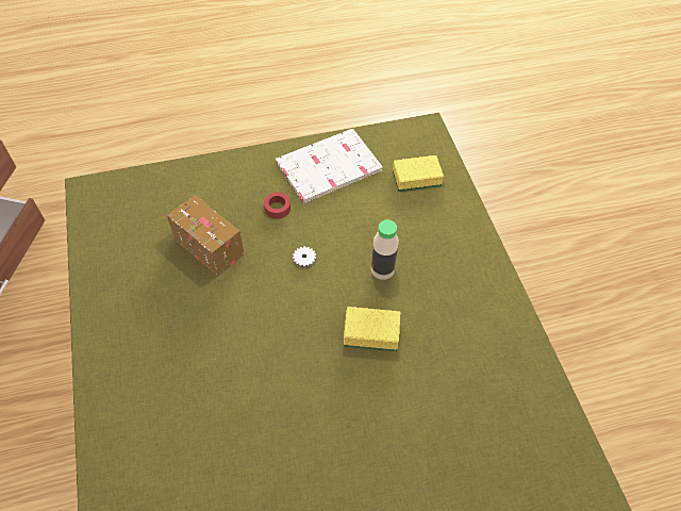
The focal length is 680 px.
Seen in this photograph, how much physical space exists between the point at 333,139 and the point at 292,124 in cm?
97.3

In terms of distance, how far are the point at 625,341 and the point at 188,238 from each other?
1.278 m

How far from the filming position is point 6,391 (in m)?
1.755

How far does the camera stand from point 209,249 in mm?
1146

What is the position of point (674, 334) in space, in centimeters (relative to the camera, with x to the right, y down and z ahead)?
(92.5, 22.0, 187.5)

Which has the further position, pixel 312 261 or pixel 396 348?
pixel 312 261

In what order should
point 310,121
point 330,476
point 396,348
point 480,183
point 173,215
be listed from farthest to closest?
point 310,121 > point 480,183 > point 173,215 > point 396,348 > point 330,476

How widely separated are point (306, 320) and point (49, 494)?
0.905 m

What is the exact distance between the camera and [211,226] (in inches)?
46.24

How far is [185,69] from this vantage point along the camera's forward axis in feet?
8.094

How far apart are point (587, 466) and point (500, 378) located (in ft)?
0.598

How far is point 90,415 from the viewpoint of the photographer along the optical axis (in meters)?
1.055

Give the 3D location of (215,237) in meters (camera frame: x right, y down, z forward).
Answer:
(-0.215, -0.030, 1.160)

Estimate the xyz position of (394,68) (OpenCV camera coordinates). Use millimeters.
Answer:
(198, -687, 2486)

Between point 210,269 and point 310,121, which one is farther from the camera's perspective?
point 310,121

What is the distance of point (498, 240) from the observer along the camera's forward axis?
1257 millimetres

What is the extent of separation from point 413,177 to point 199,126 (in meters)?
1.218

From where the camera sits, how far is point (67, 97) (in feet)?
7.798

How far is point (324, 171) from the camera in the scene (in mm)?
1331

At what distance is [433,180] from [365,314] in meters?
0.335

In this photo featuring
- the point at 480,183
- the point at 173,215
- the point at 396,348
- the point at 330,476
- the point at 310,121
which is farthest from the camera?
the point at 310,121

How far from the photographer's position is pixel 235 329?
1.144 meters

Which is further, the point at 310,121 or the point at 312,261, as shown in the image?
the point at 310,121
